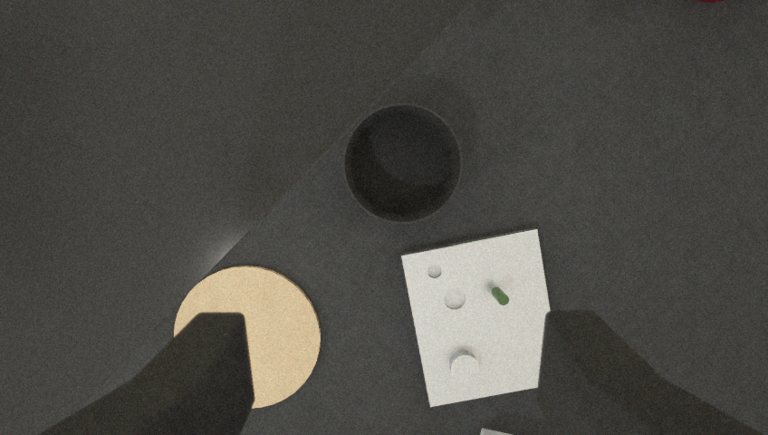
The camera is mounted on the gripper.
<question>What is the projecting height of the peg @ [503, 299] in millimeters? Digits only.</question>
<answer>19</answer>
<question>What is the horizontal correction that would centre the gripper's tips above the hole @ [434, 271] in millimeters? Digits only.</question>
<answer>48</answer>
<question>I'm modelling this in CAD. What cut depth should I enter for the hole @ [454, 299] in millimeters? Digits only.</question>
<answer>4</answer>
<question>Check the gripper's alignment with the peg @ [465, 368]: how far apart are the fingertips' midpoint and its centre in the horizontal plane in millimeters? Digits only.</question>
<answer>115</answer>
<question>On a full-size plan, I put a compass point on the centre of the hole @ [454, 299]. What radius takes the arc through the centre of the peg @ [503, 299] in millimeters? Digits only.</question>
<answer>29</answer>
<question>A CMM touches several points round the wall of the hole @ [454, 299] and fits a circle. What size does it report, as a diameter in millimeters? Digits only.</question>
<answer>15</answer>
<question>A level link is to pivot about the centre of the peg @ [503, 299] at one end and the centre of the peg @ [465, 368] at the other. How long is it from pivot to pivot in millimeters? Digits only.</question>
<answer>57</answer>
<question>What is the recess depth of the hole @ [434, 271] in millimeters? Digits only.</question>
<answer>5</answer>
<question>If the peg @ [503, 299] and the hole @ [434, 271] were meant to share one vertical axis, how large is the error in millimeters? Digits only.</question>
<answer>46</answer>
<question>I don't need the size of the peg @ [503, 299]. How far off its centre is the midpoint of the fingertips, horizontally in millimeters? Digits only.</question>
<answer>92</answer>
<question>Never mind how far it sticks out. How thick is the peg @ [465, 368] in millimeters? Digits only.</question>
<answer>20</answer>
